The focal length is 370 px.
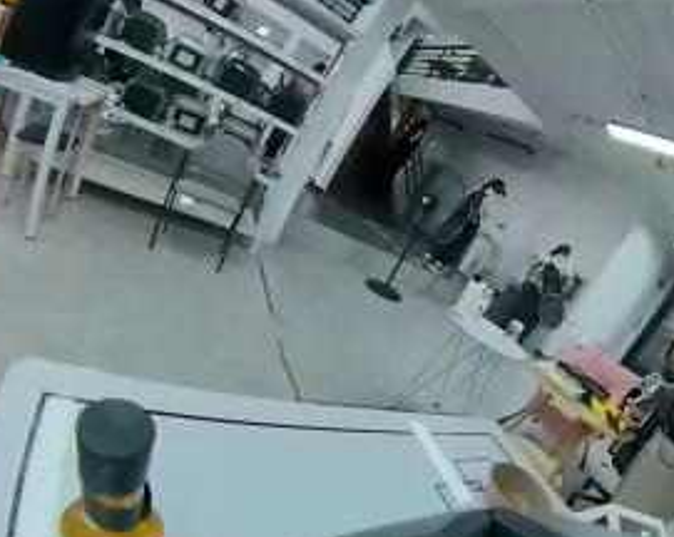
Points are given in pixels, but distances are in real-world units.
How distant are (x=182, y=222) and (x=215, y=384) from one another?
1777mm

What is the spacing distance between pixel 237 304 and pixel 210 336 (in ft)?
1.407

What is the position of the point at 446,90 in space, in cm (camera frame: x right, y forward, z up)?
(147.8, 537.9, 273.0)

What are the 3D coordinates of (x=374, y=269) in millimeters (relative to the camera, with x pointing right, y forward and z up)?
(391, 4108, -10)

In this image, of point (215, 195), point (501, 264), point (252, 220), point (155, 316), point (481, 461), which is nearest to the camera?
point (481, 461)

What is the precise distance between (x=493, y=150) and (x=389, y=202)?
5.514ft

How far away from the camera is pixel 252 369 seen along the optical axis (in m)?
1.898

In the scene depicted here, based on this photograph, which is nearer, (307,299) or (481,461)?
(481,461)

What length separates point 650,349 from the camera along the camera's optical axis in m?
3.404

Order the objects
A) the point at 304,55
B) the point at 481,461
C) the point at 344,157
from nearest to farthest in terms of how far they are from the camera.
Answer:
the point at 481,461 → the point at 344,157 → the point at 304,55

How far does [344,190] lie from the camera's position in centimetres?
559.6

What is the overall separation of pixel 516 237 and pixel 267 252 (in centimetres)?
305.2

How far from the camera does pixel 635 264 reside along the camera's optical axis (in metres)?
3.520

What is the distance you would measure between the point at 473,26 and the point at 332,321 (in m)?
3.063

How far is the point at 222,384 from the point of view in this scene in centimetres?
171.2

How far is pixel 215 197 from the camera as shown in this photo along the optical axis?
8.474ft

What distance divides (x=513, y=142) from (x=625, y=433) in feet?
15.263

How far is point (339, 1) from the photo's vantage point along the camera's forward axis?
8167mm

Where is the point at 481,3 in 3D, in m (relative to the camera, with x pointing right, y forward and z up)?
(1.012, 2.747, 2.279)

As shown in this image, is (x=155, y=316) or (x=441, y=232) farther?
(x=441, y=232)

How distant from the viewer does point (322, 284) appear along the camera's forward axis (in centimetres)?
324.5

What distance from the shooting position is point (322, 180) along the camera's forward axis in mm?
5518

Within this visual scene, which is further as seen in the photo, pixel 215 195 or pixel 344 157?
pixel 344 157
